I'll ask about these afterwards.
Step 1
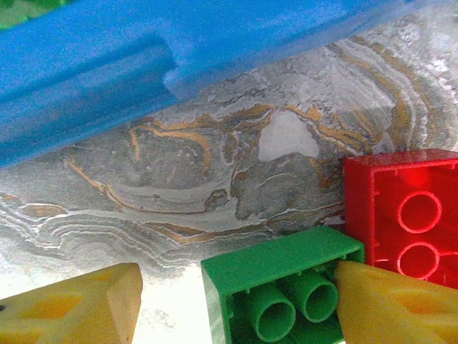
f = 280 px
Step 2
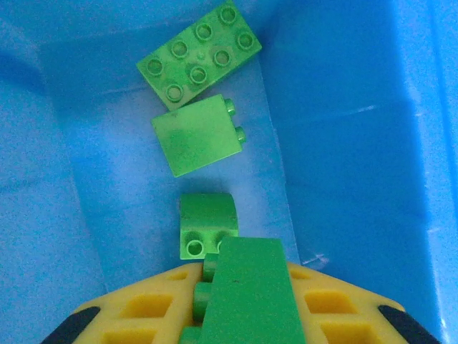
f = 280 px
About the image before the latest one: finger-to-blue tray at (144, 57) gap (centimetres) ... 7.4
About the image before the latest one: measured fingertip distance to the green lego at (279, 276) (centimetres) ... 1.7
